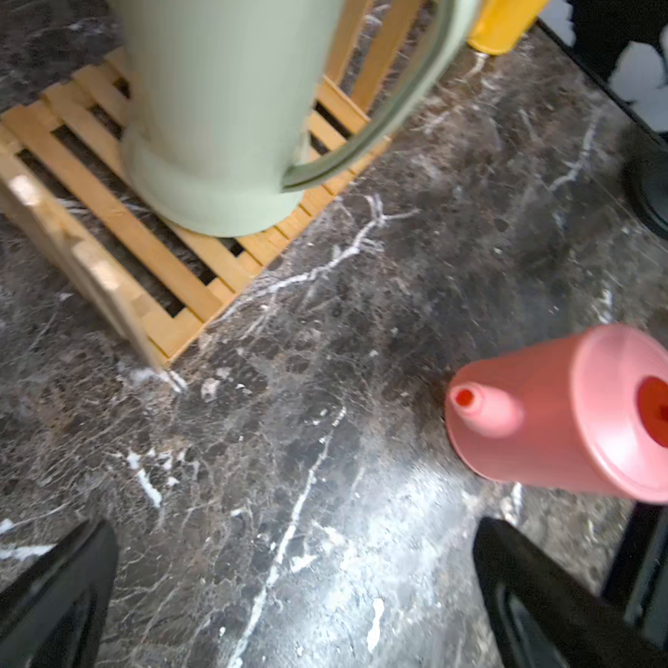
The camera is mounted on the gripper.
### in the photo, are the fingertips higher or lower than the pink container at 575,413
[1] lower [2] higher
1

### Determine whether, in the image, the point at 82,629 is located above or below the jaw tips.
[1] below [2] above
1

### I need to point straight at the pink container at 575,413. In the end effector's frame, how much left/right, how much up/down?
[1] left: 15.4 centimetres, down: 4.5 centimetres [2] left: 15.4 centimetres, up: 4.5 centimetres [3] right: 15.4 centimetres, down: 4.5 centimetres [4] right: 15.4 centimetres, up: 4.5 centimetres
3

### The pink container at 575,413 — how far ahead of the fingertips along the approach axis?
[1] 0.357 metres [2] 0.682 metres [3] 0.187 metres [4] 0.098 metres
4

